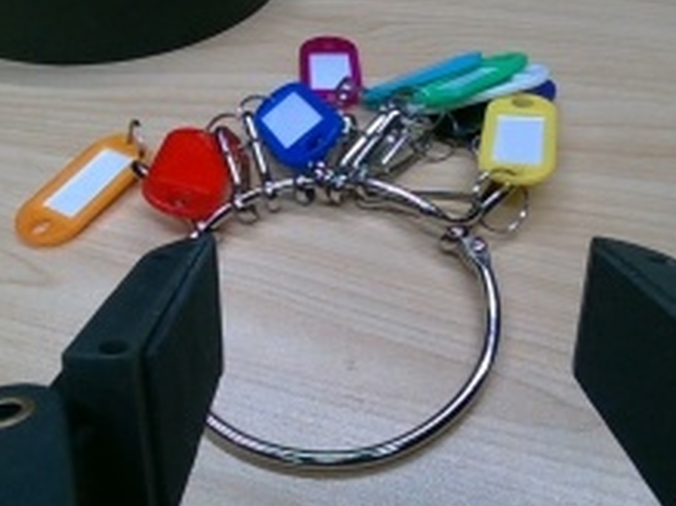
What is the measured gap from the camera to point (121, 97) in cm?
24.2

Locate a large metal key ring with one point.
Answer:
(433,387)

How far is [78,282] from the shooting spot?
181 mm

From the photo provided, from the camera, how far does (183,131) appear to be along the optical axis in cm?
20.8

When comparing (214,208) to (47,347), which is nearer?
(47,347)

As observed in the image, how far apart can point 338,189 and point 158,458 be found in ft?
0.430

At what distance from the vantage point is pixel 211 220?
18.8 centimetres

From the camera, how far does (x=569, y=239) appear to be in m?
0.187

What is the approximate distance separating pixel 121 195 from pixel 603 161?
0.490 feet

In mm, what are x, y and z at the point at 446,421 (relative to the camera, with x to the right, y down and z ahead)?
(24, 37, 146)

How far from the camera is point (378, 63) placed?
0.252m

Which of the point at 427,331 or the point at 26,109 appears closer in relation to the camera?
the point at 427,331

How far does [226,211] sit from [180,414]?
0.116m

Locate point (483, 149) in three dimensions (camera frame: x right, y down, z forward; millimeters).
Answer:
(42, -30, 195)

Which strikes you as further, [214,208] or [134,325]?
[214,208]

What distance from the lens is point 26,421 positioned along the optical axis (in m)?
0.064

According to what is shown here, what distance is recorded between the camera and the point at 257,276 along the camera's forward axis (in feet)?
0.593

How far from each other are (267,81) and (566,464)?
0.549 feet
